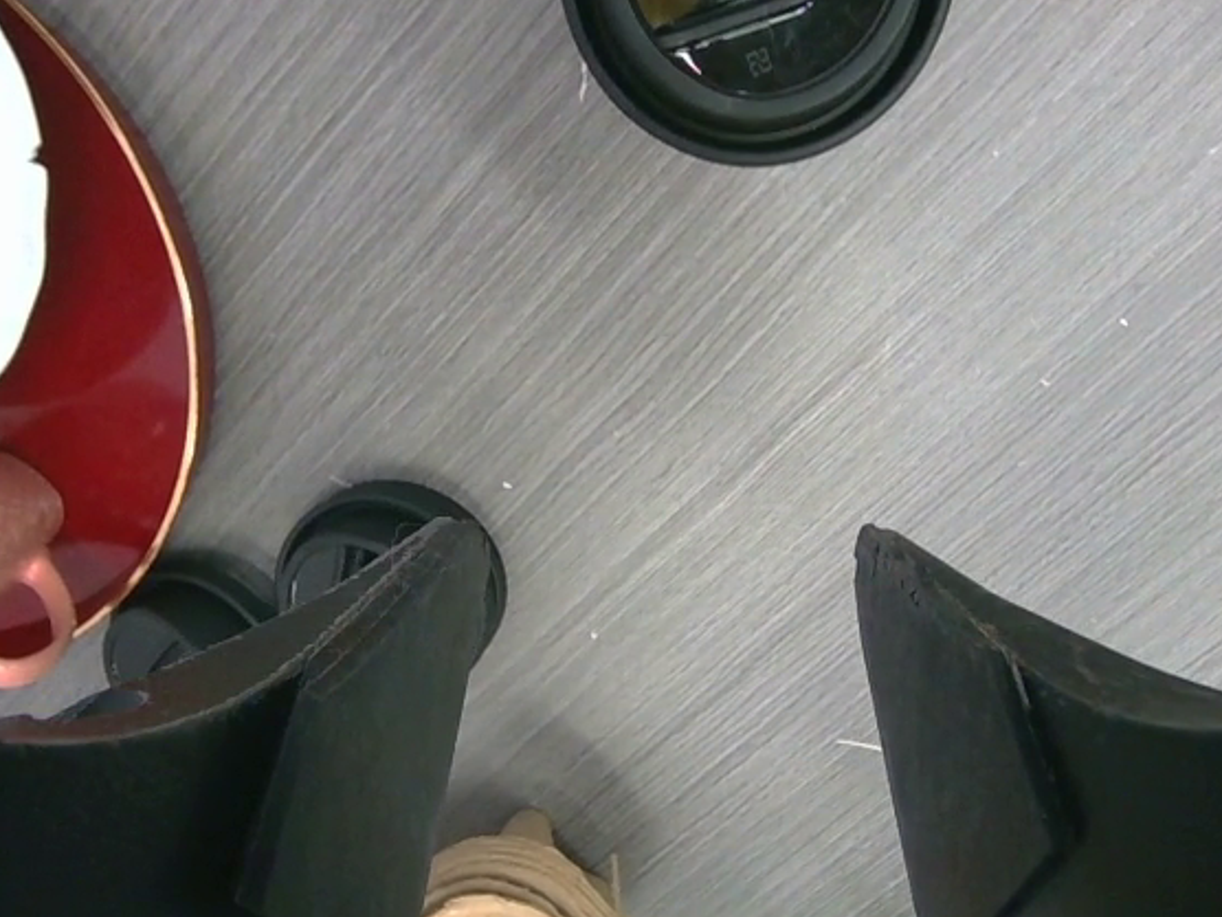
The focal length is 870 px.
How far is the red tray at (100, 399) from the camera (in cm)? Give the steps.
Actual span ≈ 20.3 cm
Edge pixels: (96, 78), (96, 623)
Apparent span = 623 − 78 = 545 px
Distance from the camera = focal length × actual span / apparent span = 870 × 20.3 / 545 = 32.4 cm
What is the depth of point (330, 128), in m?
0.309
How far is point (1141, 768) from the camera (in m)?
0.059
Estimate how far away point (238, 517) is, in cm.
35.3
